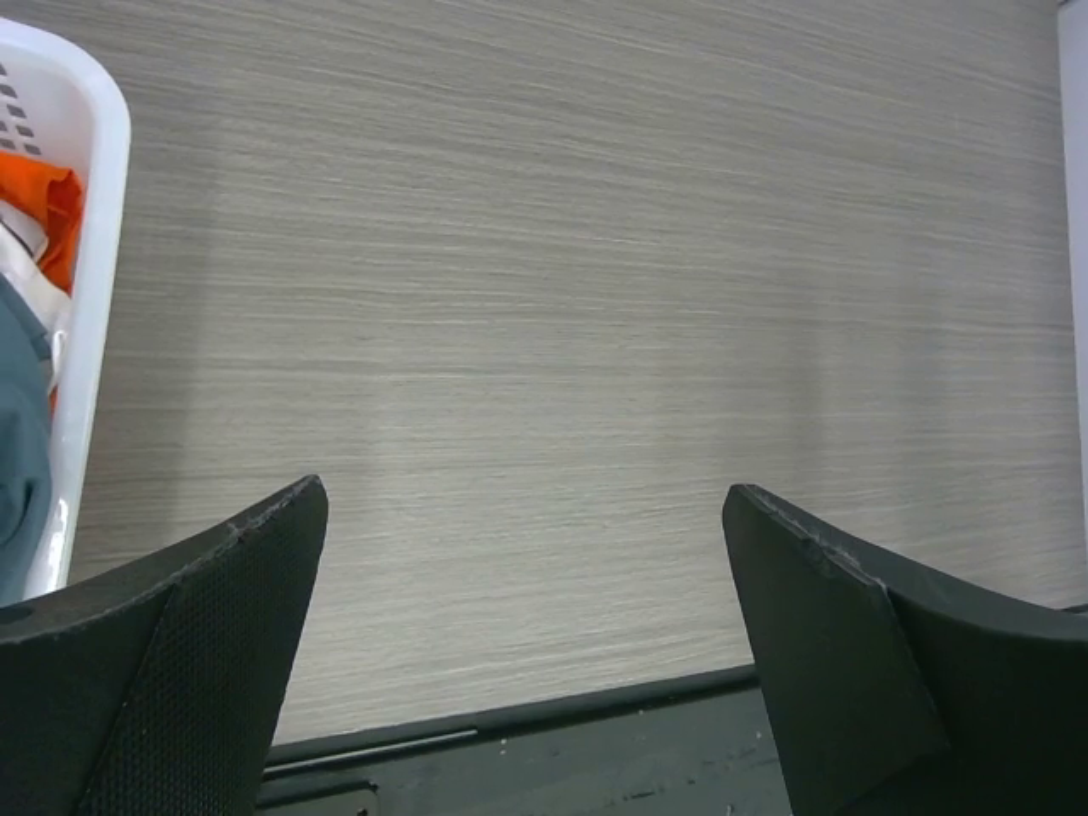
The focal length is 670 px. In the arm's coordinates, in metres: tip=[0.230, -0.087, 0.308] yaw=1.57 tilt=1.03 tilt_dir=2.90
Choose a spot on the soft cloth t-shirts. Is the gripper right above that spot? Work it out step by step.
Soft cloth t-shirts: pixel (17, 442)
Where the gripper would land: (356, 485)
Error right in the image ≈ -0.148 m
Error up in the image ≈ 0.017 m
Image right, in the arm's axes = (cos(yaw), sin(yaw)) = (cos(1.57), sin(1.57)) = (0.001, 1.000)
Image up, in the arm's axes = (-sin(yaw), cos(yaw)) = (-1.000, 0.001)
Move = error right × image right + error up × image up = -0.148 × (0.001, 1.000) + 0.017 × (-1.000, 0.001) = (-0.017, -0.148) m
New position = tip + move = (0.230, -0.087) + (-0.017, -0.148) = (0.213, -0.235) m
Distance to move = √((-0.017)² + (-0.148)²) = 0.149 m
Lined up (within 0.02 m)? 0.149 ≥ 0.02, so no
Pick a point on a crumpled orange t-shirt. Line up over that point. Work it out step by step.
Crumpled orange t-shirt: pixel (43, 211)
Where the gripper would land: (356, 485)
Error right in the image ≈ -0.161 m
Error up in the image ≈ 0.133 m
Image right, in the arm's axes = (cos(yaw), sin(yaw)) = (cos(1.57), sin(1.57)) = (0.001, 1.000)
Image up, in the arm's axes = (-sin(yaw), cos(yaw)) = (-1.000, 0.001)
Move = error right × image right + error up × image up = -0.161 × (0.001, 1.000) + 0.133 × (-1.000, 0.001) = (-0.133, -0.161) m
New position = tip + move = (0.230, -0.087) + (-0.133, -0.161) = (0.097, -0.248) m
Distance to move = √((-0.133)² + (-0.161)²) = 0.209 m
Lined up before the move (within 0.02 m)? 0.209 ≥ 0.02, so no
